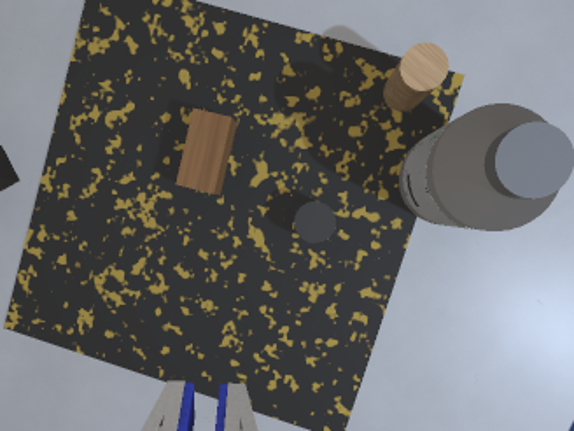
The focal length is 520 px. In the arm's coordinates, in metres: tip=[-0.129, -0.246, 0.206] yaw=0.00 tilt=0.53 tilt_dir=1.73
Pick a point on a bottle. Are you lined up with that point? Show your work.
Bottle: pixel (487, 169)
Going straight down, the gripper lands at: (270, 276)
Error right in the image ≈ 0.096 m
Error up in the image ≈ 0.067 m
Image right, in the arm's axes = (cos(yaw), sin(yaw)) = (cos(0.00), sin(0.00)) = (1.000, 0.000)
Image up, in the arm's axes = (-sin(yaw), cos(yaw)) = (0.000, 1.000)
Move = error right * image right + error up * image up = 0.096 * (1.000, 0.000) + 0.067 * (0.000, 1.000) = (0.096, 0.067) m
Goal = tip + move = (-0.129, -0.246) + (0.096, 0.067) = (-0.033, -0.179) m
Length of the move = sqrt(0.096^2 + 0.067^2) = 0.117 m
Lined up (within 0.02 m)? 0.117 >= 0.02, so no
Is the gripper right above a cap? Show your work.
Cap: pixel (314, 221)
Going straight down, the gripper lands at: (270, 276)
Error right in the image ≈ 0.027 m
Error up in the image ≈ 0.040 m
Image right, in the arm's axes = (cos(yaw), sin(yaw)) = (cos(0.00), sin(0.00)) = (1.000, 0.000)
Image up, in the arm's axes = (-sin(yaw), cos(yaw)) = (0.000, 1.000)
Move = error right * image right + error up * image up = 0.027 * (1.000, 0.000) + 0.040 * (0.000, 1.000) = (0.027, 0.040) m
Goal = tip + move = (-0.129, -0.246) + (0.027, 0.040) = (-0.102, -0.206) m
Length of the move = sqrt(0.027^2 + 0.040^2) = 0.048 m
Lined up (within 0.02 m)? 0.048 >= 0.02, so no
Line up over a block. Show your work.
Block: pixel (207, 151)
Going straight down, the gripper lands at: (270, 276)
Error right in the image ≈ -0.041 m
Error up in the image ≈ 0.080 m
Image right, in the arm's axes = (cos(yaw), sin(yaw)) = (cos(0.00), sin(0.00)) = (1.000, 0.000)
Image up, in the arm's axes = (-sin(yaw), cos(yaw)) = (0.000, 1.000)
Move = error right * image right + error up * image up = -0.041 * (1.000, 0.000) + 0.080 * (0.000, 1.000) = (-0.041, 0.080) m
Goal = tip + move = (-0.129, -0.246) + (-0.041, 0.080) = (-0.170, -0.166) m
Length of the move = sqrt((-0.041)^2 + 0.080^2) = 0.090 m
Lined up to begin with (within 0.02 m)? 0.090 >= 0.02, so no
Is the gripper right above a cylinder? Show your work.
Cylinder: pixel (415, 76)
Going straight down, the gripper lands at: (270, 276)
Error right in the image ≈ 0.076 m
Error up in the image ≈ 0.119 m
Image right, in the arm's axes = (cos(yaw), sin(yaw)) = (cos(0.00), sin(0.00)) = (1.000, 0.000)
Image up, in the arm's axes = (-sin(yaw), cos(yaw)) = (0.000, 1.000)
Move = error right * image right + error up * image up = 0.076 * (1.000, 0.000) + 0.119 * (0.000, 1.000) = (0.076, 0.119) m
Goal = tip + move = (-0.129, -0.246) + (0.076, 0.119) = (-0.053, -0.127) m
Length of the move = sqrt(0.076^2 + 0.119^2) = 0.141 m
Lined up (within 0.02 m)? 0.141 >= 0.02, so no
